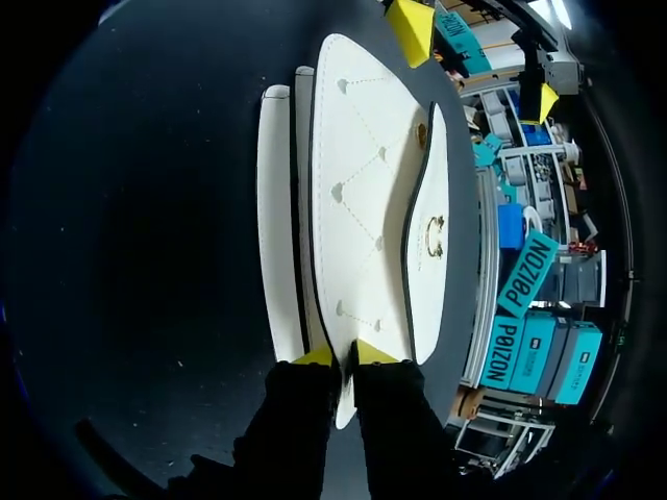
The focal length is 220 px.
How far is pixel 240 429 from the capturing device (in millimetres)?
101

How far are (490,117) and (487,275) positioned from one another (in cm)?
273.7

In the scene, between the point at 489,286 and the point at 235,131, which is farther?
the point at 489,286

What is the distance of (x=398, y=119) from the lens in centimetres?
10.8

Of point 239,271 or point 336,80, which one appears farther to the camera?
point 239,271

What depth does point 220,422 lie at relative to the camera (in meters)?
0.093

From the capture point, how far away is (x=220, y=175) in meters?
0.099

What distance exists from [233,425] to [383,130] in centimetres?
19.8

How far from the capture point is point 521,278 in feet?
2.189

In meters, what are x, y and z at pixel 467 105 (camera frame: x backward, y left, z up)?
(-2.389, -1.917, 2.364)

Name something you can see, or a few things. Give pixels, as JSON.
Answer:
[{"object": "gold clasp", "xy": [434, 236]}]

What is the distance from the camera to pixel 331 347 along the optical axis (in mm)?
91

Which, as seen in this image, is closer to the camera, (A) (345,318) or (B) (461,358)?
(A) (345,318)

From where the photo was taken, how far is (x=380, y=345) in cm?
12.5

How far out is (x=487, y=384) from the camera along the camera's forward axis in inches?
29.07

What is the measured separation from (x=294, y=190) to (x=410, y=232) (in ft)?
0.225

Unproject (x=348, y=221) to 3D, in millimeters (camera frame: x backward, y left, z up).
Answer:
(-95, -2, 16)

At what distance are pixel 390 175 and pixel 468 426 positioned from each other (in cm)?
335.6
